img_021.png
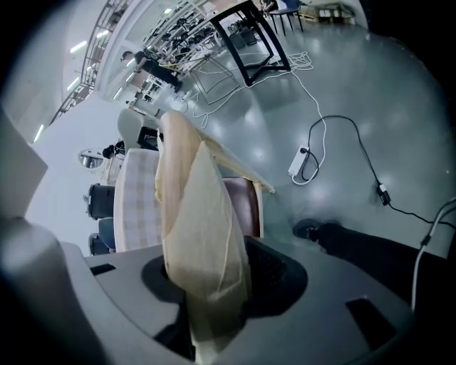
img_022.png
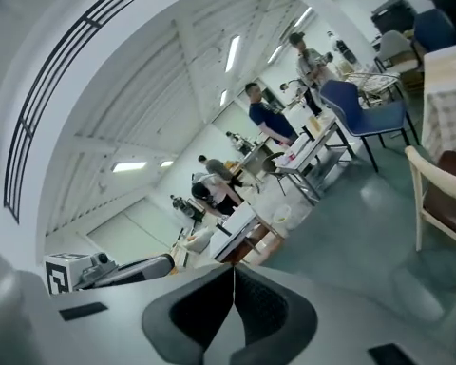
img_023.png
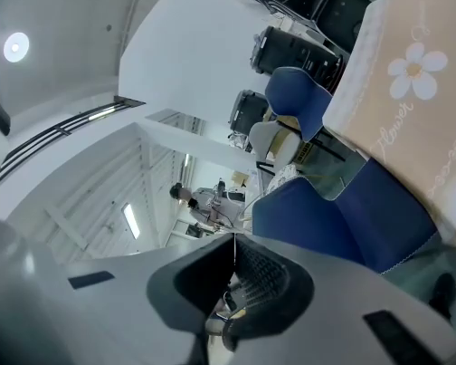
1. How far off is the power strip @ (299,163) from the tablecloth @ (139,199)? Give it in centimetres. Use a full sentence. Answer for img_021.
The direct distance between the tablecloth @ (139,199) and the power strip @ (299,163) works out to 82.6 centimeters.
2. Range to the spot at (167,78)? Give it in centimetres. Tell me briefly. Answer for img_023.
The spot at (167,78) is at a depth of 196.4 centimeters.
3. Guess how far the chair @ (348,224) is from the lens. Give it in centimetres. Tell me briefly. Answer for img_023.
The depth of the chair @ (348,224) is 43.5 centimeters.
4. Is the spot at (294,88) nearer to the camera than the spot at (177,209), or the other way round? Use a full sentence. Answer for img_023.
For the spot at (177,209) versus the spot at (294,88), closer to the camera is the spot at (294,88).
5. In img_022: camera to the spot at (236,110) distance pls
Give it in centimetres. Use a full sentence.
The spot at (236,110) appears at a camera distance of 525.0 centimeters.
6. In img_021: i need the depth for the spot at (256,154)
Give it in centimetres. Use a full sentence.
Judging by eye, the spot at (256,154) is 75.7 centimeters from the camera.
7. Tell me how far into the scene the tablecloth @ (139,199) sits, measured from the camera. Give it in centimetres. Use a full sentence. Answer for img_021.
The estimated depth of the tablecloth @ (139,199) from the camera is 35.6 centimeters.
